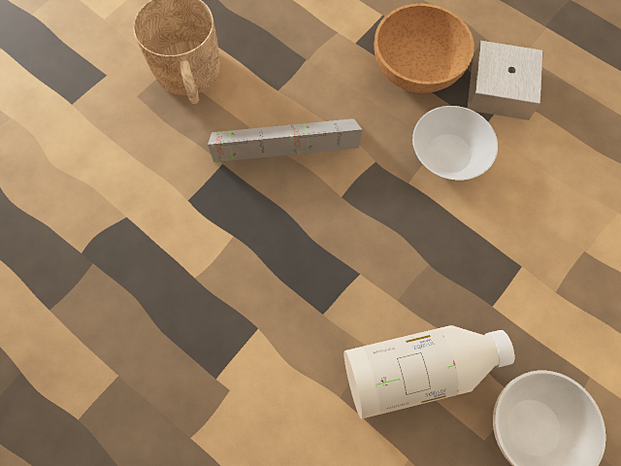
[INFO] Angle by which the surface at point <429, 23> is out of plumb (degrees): 27°
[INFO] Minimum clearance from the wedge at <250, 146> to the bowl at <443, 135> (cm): 5 centimeters
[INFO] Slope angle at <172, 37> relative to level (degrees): 84°
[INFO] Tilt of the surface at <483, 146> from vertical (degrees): 40°
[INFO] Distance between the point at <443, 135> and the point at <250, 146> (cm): 20 centimeters
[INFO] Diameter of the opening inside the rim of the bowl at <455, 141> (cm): 8 centimeters
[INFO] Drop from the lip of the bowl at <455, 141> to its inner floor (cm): 2 centimeters
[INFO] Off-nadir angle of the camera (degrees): 21°
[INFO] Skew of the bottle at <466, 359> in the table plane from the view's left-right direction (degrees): 13°
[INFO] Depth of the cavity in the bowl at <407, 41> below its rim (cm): 3 centimeters
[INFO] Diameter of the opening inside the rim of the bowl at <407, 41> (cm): 10 centimeters
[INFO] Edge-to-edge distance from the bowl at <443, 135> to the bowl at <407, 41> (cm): 2 centimeters
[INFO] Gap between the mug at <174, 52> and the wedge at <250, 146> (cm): 3 centimeters
